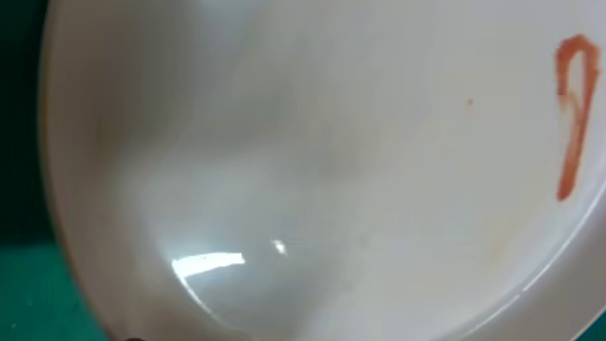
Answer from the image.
<question>Distance, the spot at pixel (x=212, y=92) to the spot at pixel (x=125, y=253)? I need it in cm. Answer in JSON.</question>
<answer>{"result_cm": 4.1}</answer>
<question>Quick one: depth of the spot at pixel (x=283, y=328)? I need it in cm. Answer in JSON.</question>
<answer>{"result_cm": 13.0}</answer>
<question>Camera-to-spot at pixel (x=280, y=287) range? I need it in cm. Answer in JSON.</question>
<answer>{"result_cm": 12.5}</answer>
<question>How much distance separates the camera from the spot at pixel (x=88, y=205)? I need it in cm. Answer in JSON.</question>
<answer>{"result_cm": 9.8}</answer>
<question>For this image, determine the depth of the spot at pixel (x=212, y=92). I need it in cm. Answer in JSON.</question>
<answer>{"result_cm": 10.3}</answer>
<question>Given 7 cm, is the spot at pixel (x=104, y=207) nearer the camera than that? Answer in JSON.</question>
<answer>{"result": false}</answer>
<question>Report the point-to-point distance between the spot at pixel (x=264, y=294) and the spot at pixel (x=104, y=207). I need it in cm. Answer in JSON.</question>
<answer>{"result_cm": 4.7}</answer>
